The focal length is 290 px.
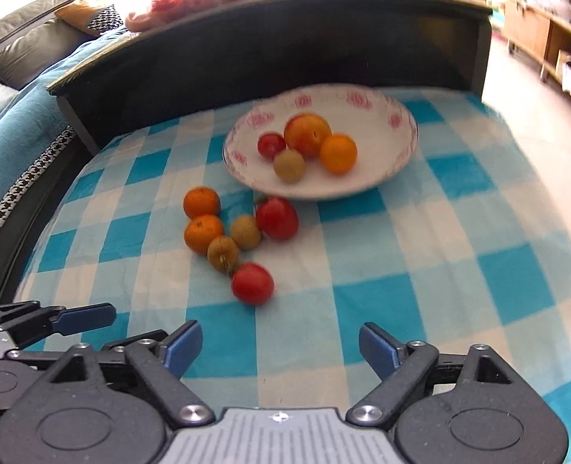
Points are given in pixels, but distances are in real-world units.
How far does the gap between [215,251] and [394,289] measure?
131 millimetres

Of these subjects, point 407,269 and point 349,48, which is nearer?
point 407,269

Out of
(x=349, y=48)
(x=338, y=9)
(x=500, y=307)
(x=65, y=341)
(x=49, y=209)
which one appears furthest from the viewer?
(x=49, y=209)

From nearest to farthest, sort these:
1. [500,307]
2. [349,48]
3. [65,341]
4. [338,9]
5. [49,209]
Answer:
[500,307], [65,341], [338,9], [349,48], [49,209]

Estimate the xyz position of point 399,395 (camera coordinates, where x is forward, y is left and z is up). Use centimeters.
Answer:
(5.9, -2.8, -3.8)

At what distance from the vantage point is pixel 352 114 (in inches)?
11.80

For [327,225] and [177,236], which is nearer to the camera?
[327,225]

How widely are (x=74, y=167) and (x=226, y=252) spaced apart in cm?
45.1

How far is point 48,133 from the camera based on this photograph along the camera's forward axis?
0.370 meters

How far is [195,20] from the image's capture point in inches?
10.53

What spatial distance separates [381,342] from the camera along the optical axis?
0.097 m

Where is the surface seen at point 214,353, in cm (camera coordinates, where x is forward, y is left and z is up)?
(18.7, 4.9, -8.3)

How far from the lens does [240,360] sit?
0.181 meters

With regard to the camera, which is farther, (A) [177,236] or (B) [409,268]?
(A) [177,236]

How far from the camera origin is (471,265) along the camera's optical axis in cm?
18.2

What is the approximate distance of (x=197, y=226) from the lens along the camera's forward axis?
228 millimetres

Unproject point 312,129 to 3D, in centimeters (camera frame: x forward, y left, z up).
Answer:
(25.0, -2.4, 9.1)

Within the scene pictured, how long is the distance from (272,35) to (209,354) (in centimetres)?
33.9

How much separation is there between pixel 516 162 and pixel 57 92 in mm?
619

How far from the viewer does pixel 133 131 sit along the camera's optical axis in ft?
1.371

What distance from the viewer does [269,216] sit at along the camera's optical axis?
216 mm

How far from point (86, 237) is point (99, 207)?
45 millimetres

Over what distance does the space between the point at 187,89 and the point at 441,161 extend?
33.1cm
